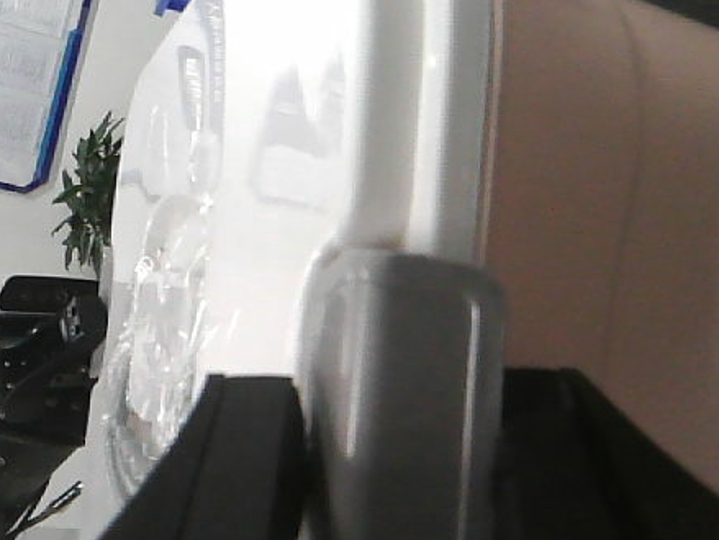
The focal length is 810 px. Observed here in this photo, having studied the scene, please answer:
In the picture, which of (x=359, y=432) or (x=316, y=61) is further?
(x=316, y=61)

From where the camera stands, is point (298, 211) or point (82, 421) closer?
point (298, 211)

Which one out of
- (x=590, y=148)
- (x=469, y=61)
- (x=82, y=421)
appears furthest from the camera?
(x=82, y=421)

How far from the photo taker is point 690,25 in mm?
158

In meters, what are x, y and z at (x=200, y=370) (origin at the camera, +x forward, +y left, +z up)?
(0.159, 0.030, -0.019)

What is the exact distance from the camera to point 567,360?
13.4cm

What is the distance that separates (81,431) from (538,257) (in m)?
0.382

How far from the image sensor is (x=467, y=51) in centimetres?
10.3

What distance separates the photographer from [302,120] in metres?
0.123

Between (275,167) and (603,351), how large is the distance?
0.205 ft

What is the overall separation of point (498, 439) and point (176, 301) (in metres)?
0.101

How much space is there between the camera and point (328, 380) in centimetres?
9.8

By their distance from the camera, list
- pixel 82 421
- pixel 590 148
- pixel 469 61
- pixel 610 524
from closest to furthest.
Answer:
1. pixel 610 524
2. pixel 469 61
3. pixel 590 148
4. pixel 82 421

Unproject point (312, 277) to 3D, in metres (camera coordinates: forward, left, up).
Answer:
(0.112, 0.006, -0.001)

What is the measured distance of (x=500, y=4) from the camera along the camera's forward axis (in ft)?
0.345

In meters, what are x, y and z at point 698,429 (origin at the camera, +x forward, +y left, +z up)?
(0.147, -0.061, -0.028)

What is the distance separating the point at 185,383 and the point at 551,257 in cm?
7.9

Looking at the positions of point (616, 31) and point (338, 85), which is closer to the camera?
point (338, 85)

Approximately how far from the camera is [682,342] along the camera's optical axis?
0.143m

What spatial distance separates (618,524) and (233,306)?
0.084 meters

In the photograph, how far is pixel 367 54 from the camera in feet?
0.346

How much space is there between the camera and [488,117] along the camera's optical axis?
0.340 ft

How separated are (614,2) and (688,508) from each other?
3.91 inches
